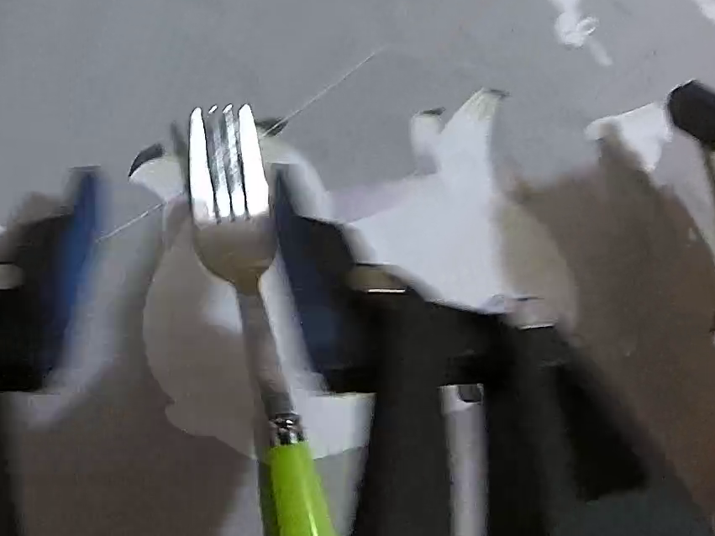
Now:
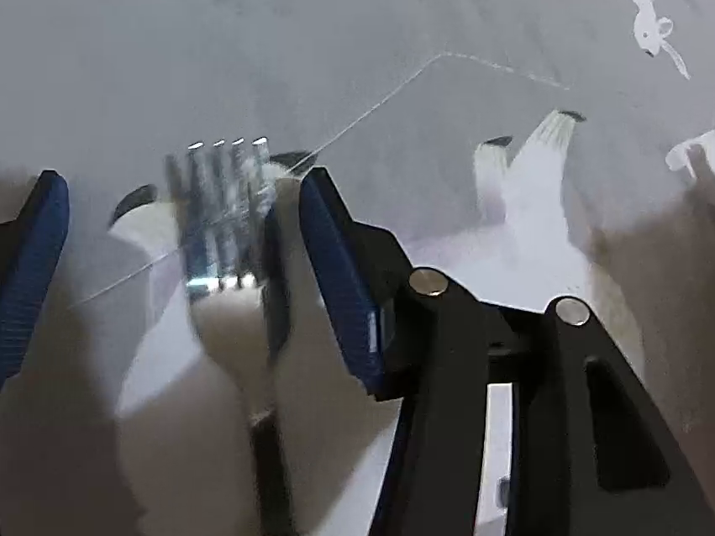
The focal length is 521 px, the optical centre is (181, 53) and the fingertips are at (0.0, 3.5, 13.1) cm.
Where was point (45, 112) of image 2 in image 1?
[70, 96]
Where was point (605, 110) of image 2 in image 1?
[527, 91]
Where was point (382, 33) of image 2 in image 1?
[335, 31]
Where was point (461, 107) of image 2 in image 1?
[400, 87]
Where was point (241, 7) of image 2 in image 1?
[222, 13]
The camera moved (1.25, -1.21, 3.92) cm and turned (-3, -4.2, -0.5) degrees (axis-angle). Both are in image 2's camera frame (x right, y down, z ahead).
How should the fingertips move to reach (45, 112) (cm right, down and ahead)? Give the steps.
In image 1: (70, 96)
Lens distortion: small
With the camera's turn undone = (70, 96) rotated by (3, 4.2, 0.5) degrees = (109, 67)
Shift in x = 109 − 45 = 64 px
Pixels from centre = 109 − 181 = -72 px
Depth = (focal length × move right − pixels from centre × move ahead) / shift = (521 × 1.25 − (-72) × 3.92) / 64 = (651.25 − (-282.24)) / 64 = 933.49 / 64 = 14.6 cm
Right of the camera = (x − centre x) × depth / focal length = (45 − 181) × 14.6 / 521 = -3.8 cm
Down from the camera = (y − centre y) × depth / focal length = (112 − 53) × 14.6 / 521 = 1.7 cm
Offset = (right, down, depth) − fingertips = (-3.8, 1.7, 14.6) − (0.0, 3.5, 13.1) = (-3.8, -1.8, 1.5) cm
Between the fingers? no
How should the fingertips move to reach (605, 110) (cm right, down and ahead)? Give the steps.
In image 1: (527, 91)
Lens distortion: too large to triangulate
Depth by eye ≈ 13.9 cm
Right of the camera ≈ 15.1 cm
Down from the camera ≈ 2.0 cm
Offset = (right, down, depth) − fingertips = (15.1, 2.0, 13.9) − (0.0, 3.5, 13.1) = (15.1, -1.5, 0.8) cm
Between the fingers? no
